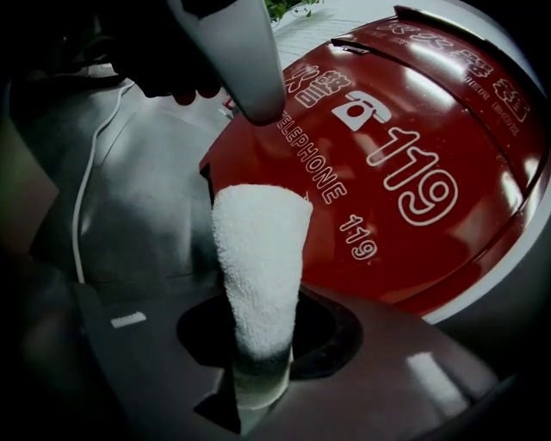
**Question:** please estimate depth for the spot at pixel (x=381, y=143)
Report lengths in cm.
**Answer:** 7.2 cm

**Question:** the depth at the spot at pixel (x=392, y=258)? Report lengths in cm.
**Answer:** 6.4 cm

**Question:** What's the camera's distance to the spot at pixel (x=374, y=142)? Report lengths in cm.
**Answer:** 7.5 cm

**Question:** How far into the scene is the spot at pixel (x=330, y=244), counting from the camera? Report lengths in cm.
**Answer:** 8.9 cm

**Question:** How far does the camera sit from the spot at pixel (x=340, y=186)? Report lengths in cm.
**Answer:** 8.8 cm

